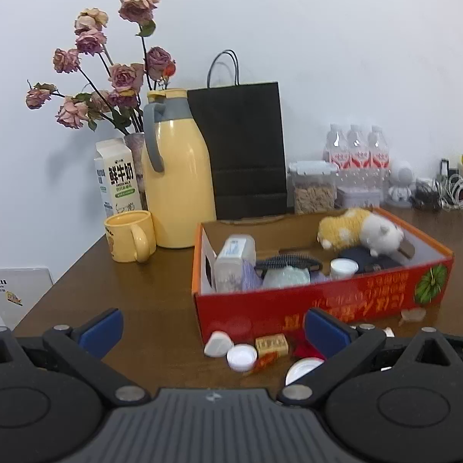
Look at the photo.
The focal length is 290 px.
Prompt: If the plush toy and the white cap near (242, 357) were both pushed rightward across the camera's view, which of the plush toy or the white cap near (242, 357) would be in the lead?
Response: the plush toy

Prompt: Suppose a leash fixed at the camera lets a toy go as far as the small tan packet near (273, 343) at most. Could the toy get to the yellow mug?
Response: no

Prompt: Which side of the white cap near (242, 357) needs a block so the plush toy can't slide sideways into it, right or left, from the camera's view?
Response: right

Prompt: If someone meant to list the yellow mug and the small tan packet near (273, 343) from left to right but mistakenly went right to left, which would they name first, the small tan packet near (273, 343) or the yellow mug?
Response: the small tan packet

Prompt: Taking image rows numbered from the bottom, is the row of the black comb minus the row of the small tan packet near (273, 343) negative or positive?
Response: positive

Prompt: If the yellow mug and the small tan packet near (273, 343) traded places in a tray, with the yellow mug moving to where the small tan packet near (273, 343) is, which way in the image would the yellow mug move, left or right?
Response: right

